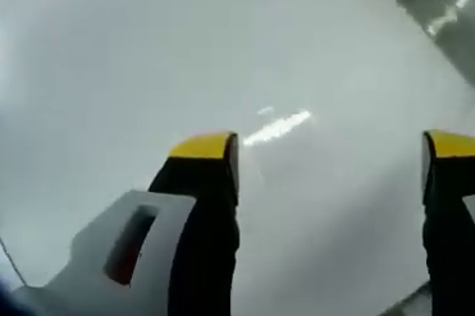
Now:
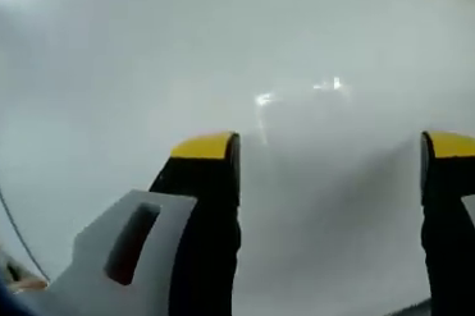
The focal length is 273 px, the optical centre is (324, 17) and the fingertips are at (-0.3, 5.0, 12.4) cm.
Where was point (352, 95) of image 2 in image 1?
[317, 119]
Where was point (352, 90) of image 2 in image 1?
[316, 115]
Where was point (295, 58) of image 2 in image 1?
[260, 98]
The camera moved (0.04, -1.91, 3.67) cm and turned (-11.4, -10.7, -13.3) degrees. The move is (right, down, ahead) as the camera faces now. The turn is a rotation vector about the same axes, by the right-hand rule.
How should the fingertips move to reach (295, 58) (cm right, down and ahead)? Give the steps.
Same point in image 1: (260, 98)
Lens distortion: too large to triangulate
Depth by eye ~ 14.8 cm
Right of the camera = (x - centre x) * depth / focal length = (295 - 324) * 14.8 / 273 = -1.6 cm
Down from the camera = (y - centre y) * depth / focal length = (58 - 17) * 14.8 / 273 = 2.2 cm
From the fingertips = (right, down, depth) - fingertips = (-1.6, 2.2, 14.8) - (-0.3, 5.0, 12.4) = (-1.3, -2.8, 2.4) cm
If I closed now, would that point be between the fingertips? no
